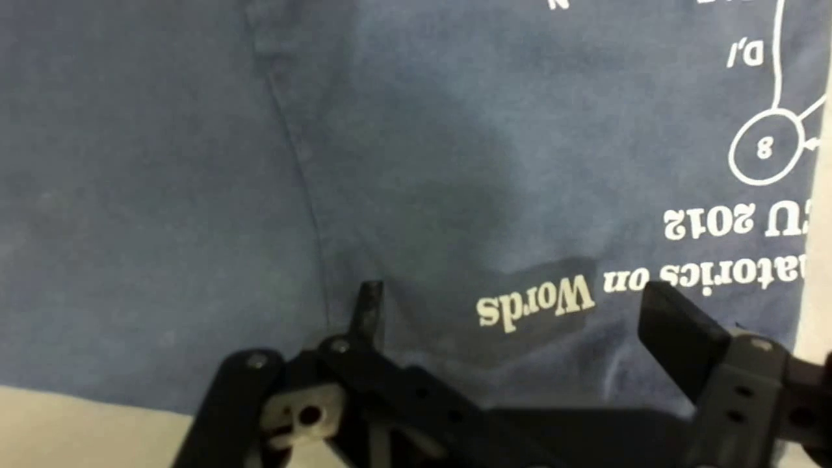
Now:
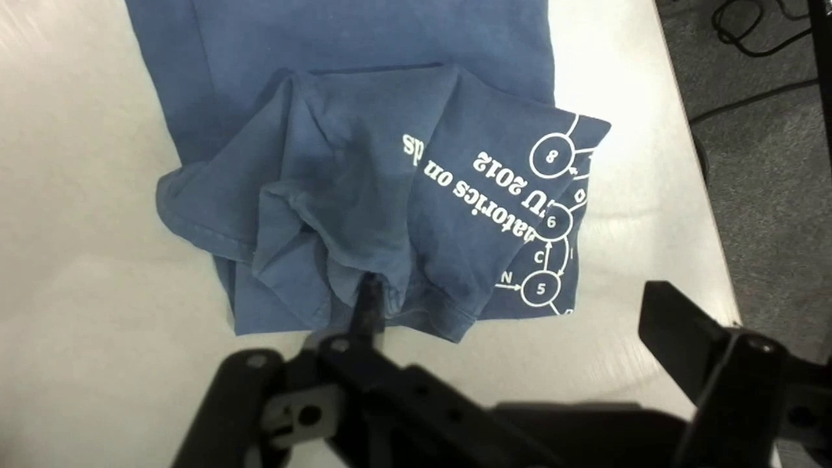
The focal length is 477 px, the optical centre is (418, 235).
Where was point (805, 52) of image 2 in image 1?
out of view
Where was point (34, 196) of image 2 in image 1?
out of view
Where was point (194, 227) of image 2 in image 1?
out of view
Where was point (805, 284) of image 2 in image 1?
out of view
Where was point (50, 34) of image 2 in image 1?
out of view
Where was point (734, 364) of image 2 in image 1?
on the gripper
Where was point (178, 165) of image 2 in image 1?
out of view
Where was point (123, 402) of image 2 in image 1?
out of view
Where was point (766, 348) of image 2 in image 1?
on the gripper
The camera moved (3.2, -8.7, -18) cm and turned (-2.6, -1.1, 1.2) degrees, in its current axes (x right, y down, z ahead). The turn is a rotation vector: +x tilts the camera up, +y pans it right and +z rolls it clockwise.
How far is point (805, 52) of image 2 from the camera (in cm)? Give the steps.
In image 1: out of view, so can't triangulate
Depth by eye: about 104.0 cm
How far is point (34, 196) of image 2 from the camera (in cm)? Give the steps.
In image 1: out of view, so can't triangulate
Depth by eye: about 29.1 cm
